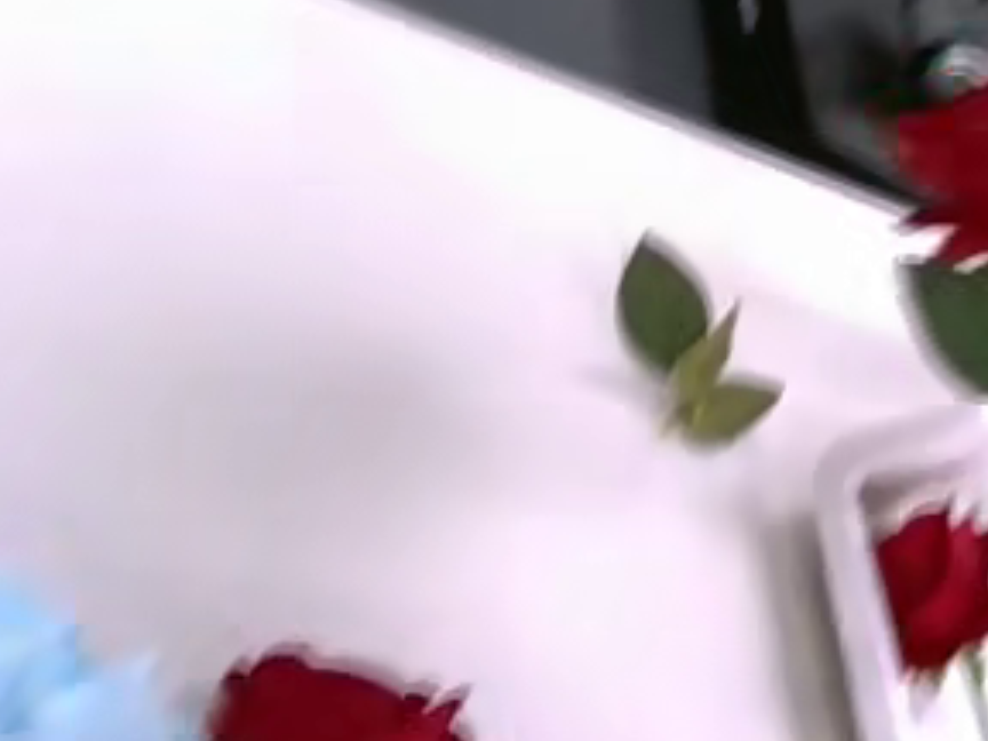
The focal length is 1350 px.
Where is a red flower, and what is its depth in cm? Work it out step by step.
Location: (938, 584)
Opposite edges: (932, 513), (968, 645)
Span in pixels = √((968 - 932)² + (645 - 513)²) = 137 px
Actual span ≈ 6.3 cm
Distance = focal length · actual span / span in pixels = 1350 · 6.3 / 137 = 62.1 cm
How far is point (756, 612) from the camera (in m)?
0.63
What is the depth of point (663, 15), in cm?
235.3
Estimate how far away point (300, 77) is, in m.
0.55
